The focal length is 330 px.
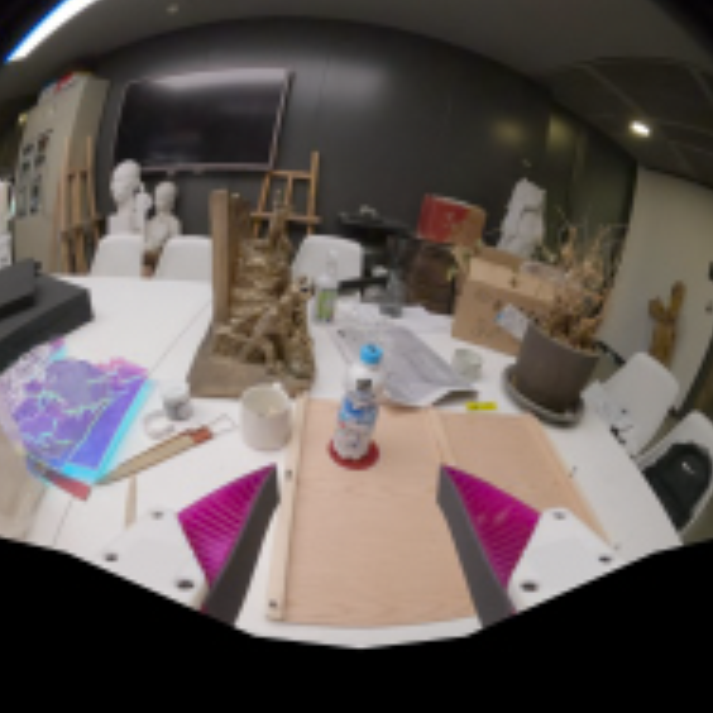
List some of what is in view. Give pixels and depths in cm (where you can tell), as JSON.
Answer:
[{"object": "water bottle", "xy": [358, 407]}, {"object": "table", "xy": [164, 335], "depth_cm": 79.7}]

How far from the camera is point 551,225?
275.3 cm

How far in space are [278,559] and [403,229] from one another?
2.215 metres

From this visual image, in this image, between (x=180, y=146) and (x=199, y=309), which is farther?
(x=180, y=146)

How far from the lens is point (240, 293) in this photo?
71.4 cm

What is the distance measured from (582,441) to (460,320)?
1.839 feet

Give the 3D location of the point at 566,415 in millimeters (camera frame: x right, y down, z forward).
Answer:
(566, 163, 753)

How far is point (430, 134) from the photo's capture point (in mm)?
2142

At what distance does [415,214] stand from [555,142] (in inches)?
71.61

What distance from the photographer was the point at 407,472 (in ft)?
1.789

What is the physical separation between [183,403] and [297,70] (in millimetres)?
2607

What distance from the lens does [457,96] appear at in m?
1.970

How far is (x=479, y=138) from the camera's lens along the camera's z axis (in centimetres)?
216.1

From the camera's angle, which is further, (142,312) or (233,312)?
(142,312)

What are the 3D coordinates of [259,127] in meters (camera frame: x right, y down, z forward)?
(-0.723, -1.678, 1.925)

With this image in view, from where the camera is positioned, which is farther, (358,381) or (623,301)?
(623,301)

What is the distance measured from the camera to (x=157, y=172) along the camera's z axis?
2.020 m

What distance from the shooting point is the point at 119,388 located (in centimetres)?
52.9
